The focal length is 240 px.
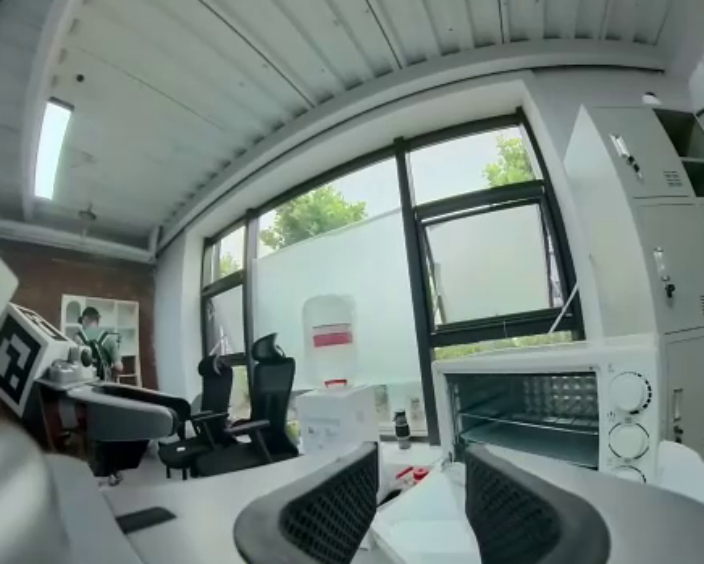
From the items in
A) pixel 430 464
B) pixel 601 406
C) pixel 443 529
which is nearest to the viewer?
pixel 601 406

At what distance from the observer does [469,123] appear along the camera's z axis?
5.308 ft

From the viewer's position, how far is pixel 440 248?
1612 millimetres

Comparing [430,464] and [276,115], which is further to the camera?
[276,115]

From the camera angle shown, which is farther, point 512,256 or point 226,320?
point 226,320

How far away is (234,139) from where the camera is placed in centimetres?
211.1

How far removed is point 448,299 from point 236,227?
2445 mm

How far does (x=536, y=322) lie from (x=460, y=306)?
49.8 cm

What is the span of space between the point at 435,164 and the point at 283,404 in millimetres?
1955

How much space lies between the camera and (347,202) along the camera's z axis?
205.4 centimetres

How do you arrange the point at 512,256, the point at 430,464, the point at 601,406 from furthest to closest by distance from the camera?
1. the point at 512,256
2. the point at 430,464
3. the point at 601,406

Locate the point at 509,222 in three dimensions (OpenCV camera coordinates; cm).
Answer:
(99.3, -42.9, 137.5)

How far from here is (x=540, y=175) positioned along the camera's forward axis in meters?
1.233

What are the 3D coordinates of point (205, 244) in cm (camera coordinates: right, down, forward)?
(-185.5, -50.3, 306.6)

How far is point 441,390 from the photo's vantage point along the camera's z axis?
0.470m

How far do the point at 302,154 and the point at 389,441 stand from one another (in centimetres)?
228.6

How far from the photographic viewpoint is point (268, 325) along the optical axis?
2282 mm

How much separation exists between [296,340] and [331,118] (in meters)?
1.766

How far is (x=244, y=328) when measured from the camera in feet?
7.728

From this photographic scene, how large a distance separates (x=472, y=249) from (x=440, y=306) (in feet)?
1.445

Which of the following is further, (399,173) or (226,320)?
(226,320)

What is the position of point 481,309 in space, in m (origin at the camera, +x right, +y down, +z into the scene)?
(0.814, 0.157, 1.385)

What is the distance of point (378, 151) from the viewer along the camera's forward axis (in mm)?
1968
